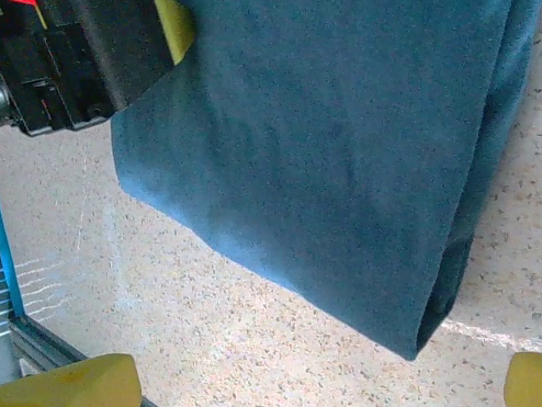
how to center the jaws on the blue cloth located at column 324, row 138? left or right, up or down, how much right by 0.002 metres, up by 0.019 metres
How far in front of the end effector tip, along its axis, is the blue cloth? 0.116 metres
